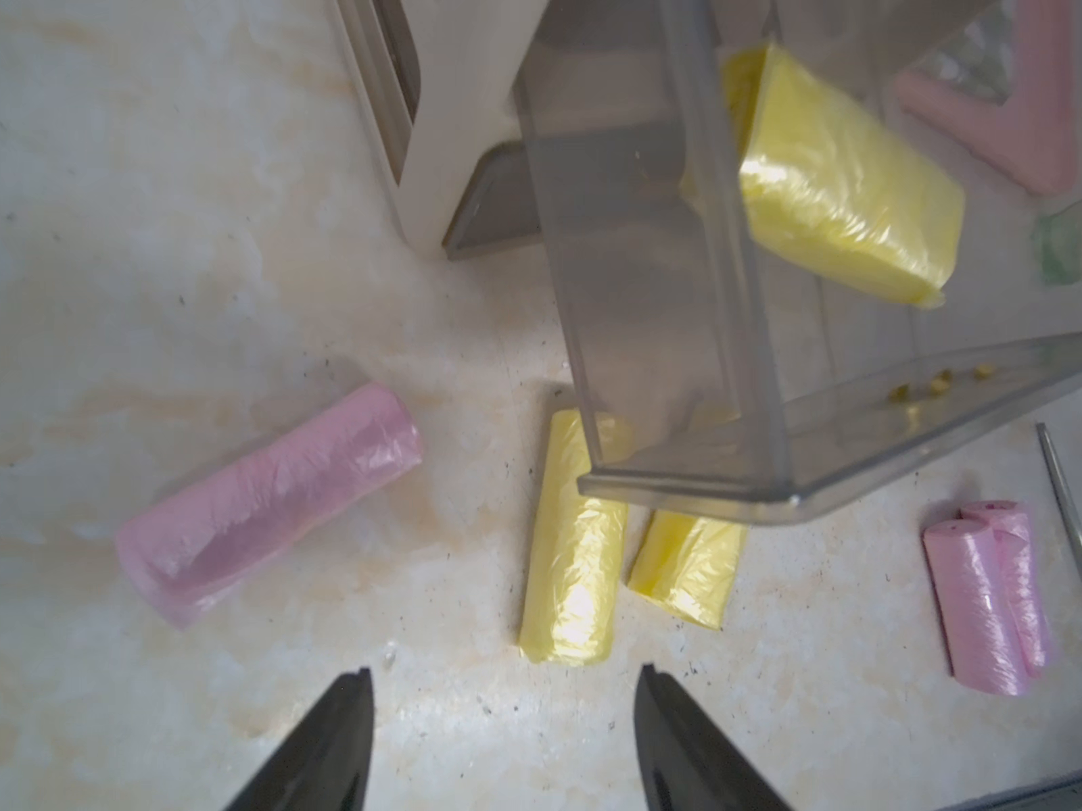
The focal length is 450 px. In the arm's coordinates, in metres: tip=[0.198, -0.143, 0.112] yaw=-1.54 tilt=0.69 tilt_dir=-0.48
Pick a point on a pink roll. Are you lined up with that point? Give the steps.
Pink roll: at (199, 542)
Spot straight below the gripper: (403, 587)
Gap right in the picture ≈ -0.069 m
Gap up in the picture ≈ 0.023 m
Picture right, in the arm's axes = (cos(yaw), sin(yaw)) = (cos(-1.54), sin(-1.54)) = (0.031, -1.000)
Picture up, in the arm's axes = (-sin(yaw), cos(yaw)) = (1.000, 0.031)
Move = gap right × picture right + gap up × picture up = -0.069 × (0.031, -1.000) + 0.023 × (1.000, 0.031) = (0.021, 0.070) m
Target = tip + move = (0.198, -0.143) + (0.021, 0.070) = (0.219, -0.073) m
Distance to move = √(0.021² + 0.070²) = 0.073 m
Lined up (within 0.02 m)? 0.073 ≥ 0.02, so no
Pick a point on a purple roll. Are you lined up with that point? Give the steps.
Purple roll: at (1001, 516)
Spot straight below the gripper: (403, 587)
Gap right in the picture ≈ 0.386 m
Gap up in the picture ≈ 0.020 m
Picture right, in the arm's axes = (cos(yaw), sin(yaw)) = (cos(-1.54), sin(-1.54)) = (0.031, -1.000)
Picture up, in the arm's axes = (-sin(yaw), cos(yaw)) = (1.000, 0.031)
Move = gap right × picture right + gap up × picture up = 0.386 × (0.031, -1.000) + 0.020 × (1.000, 0.031) = (0.032, -0.385) m
Target = tip + move = (0.198, -0.143) + (0.032, -0.385) = (0.230, -0.528) m
Distance to move = √(0.032² + (-0.385)²) = 0.386 m
Lined up (within 0.02 m)? 0.386 ≥ 0.02, so no
